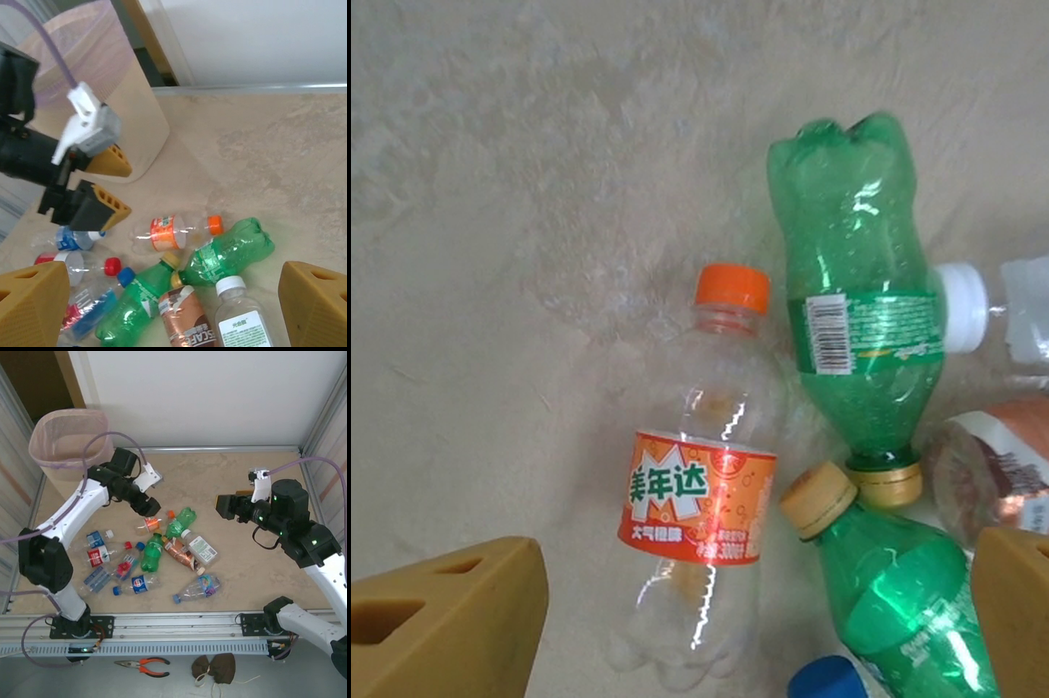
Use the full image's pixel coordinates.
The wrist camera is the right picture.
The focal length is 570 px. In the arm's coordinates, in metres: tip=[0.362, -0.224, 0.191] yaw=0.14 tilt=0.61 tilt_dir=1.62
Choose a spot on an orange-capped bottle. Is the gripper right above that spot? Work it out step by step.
Orange-capped bottle: pixel (701, 500)
Spot straight below the gripper: (733, 489)
Offset right in the picture: about -0.012 m
Offset up in the picture: about -0.003 m
Picture right, in the arm's axes = (cos(yaw), sin(yaw)) = (cos(0.14), sin(0.14)) = (0.990, 0.140)
Picture up, in the arm's axes = (-sin(yaw), cos(yaw)) = (-0.140, 0.990)
Move = offset right * picture right + offset up * picture up = -0.012 * (0.990, 0.140) + (-0.003) * (-0.140, 0.990) = (-0.011, -0.005) m
Target = tip + move = (0.362, -0.224) + (-0.011, -0.005) = (0.351, -0.229) m
Distance to move = sqrt((-0.011)^2 + (-0.005)^2) = 0.012 m
Lined up (within 0.02 m)? 0.012 < 0.02, so yes
